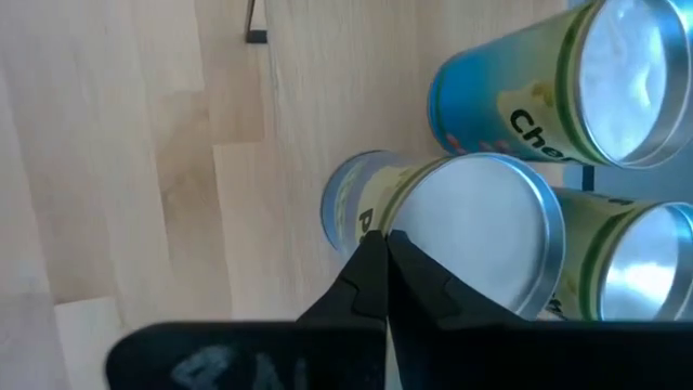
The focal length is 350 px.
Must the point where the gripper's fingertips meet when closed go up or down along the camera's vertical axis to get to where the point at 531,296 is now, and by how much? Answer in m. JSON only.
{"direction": "down", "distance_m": 0.020}

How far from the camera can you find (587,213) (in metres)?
0.15

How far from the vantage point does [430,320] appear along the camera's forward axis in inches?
2.42

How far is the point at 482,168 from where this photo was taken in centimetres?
12.4

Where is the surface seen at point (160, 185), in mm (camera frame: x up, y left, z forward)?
(7, 161, 305)

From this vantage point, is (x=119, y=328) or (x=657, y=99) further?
(x=119, y=328)

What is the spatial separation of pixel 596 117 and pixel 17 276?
400mm

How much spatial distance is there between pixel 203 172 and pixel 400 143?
191 millimetres

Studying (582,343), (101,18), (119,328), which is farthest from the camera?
(119,328)

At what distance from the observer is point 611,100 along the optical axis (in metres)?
0.12

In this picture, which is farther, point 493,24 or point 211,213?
point 211,213

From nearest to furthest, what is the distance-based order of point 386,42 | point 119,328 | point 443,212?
1. point 443,212
2. point 386,42
3. point 119,328

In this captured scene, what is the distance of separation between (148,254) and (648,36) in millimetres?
354

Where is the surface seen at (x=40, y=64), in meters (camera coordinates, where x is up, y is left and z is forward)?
(0.100, 0.235, 0.269)

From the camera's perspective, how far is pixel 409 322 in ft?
0.25

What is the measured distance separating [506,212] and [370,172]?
0.06 metres

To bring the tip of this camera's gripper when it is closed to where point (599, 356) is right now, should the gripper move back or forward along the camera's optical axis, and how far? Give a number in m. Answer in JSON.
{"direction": "back", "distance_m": 0.075}

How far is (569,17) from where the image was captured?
12.9 cm

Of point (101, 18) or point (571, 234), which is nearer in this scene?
point (571, 234)

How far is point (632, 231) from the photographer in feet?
0.45

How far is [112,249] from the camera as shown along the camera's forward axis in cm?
30.0

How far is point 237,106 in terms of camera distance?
315 millimetres

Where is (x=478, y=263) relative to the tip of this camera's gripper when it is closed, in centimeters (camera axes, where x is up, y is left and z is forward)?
(-0.6, -3.7, 1.7)

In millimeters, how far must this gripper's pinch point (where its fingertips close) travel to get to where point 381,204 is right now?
24

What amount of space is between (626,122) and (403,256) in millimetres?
107

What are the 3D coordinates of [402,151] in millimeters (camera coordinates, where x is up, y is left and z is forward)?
(26, -33, 209)

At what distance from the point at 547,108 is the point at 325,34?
0.12m
